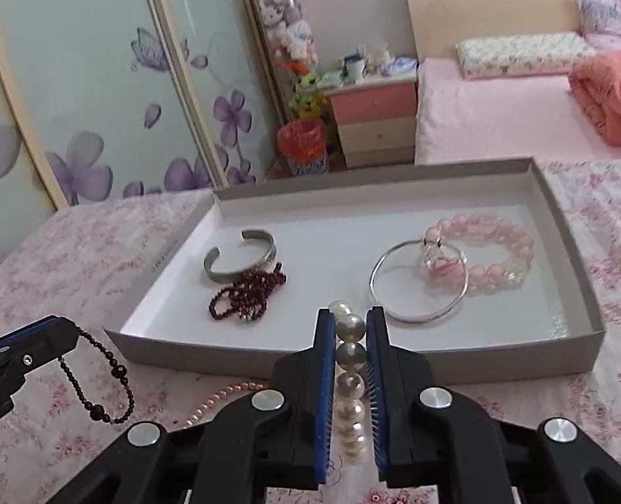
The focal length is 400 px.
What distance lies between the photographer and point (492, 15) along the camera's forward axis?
1654 mm

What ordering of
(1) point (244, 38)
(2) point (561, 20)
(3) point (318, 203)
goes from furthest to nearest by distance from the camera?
(1) point (244, 38)
(2) point (561, 20)
(3) point (318, 203)

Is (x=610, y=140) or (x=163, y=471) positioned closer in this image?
(x=163, y=471)

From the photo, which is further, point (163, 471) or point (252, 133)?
point (252, 133)

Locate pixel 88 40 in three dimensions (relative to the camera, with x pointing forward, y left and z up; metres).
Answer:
(1.064, 0.761, 0.674)

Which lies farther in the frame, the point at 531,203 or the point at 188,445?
the point at 531,203

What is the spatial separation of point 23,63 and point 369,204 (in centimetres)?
110.7

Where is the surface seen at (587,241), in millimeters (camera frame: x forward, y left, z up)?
(256, -209, 4)

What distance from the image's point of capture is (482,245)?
0.940 feet

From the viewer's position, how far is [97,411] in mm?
248

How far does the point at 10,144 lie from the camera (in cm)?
81.0

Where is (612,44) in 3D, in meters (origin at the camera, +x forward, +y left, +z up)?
(1.315, -1.401, 0.958)

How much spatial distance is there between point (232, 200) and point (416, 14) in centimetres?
189.4

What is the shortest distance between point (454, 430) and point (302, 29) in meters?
2.203

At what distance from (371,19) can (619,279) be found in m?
2.142

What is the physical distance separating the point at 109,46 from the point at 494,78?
1530mm

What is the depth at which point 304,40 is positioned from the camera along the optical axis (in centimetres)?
194.4

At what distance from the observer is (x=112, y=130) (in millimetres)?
1218

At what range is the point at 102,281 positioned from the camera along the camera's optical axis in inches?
15.72

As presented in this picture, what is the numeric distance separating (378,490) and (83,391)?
23.7 cm

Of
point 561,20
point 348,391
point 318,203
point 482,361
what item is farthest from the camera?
point 561,20

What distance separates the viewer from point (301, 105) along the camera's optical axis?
6.987ft

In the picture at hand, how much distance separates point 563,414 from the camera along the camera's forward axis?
166 millimetres
